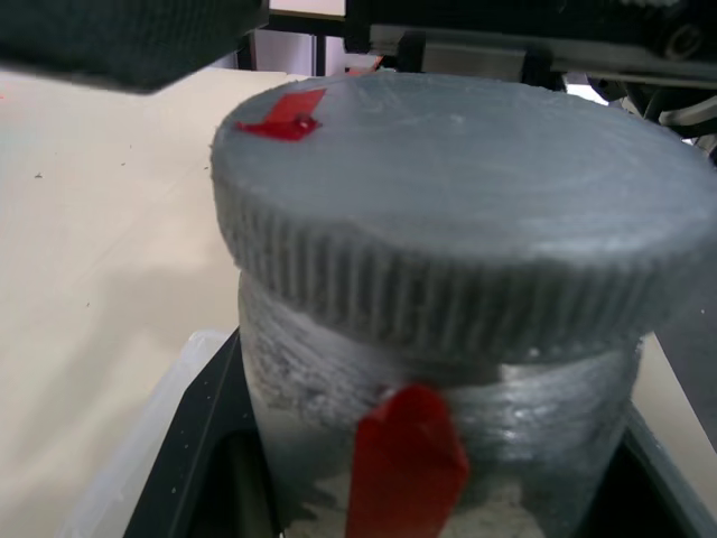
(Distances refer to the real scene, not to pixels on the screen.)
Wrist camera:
direct distance point (337, 513)–point (485, 22)	3.4 inches
point (77, 391) distance from lens	8.0 inches
camera range to point (229, 447)	2.4 inches
point (337, 513) depth from viewpoint	2.4 inches
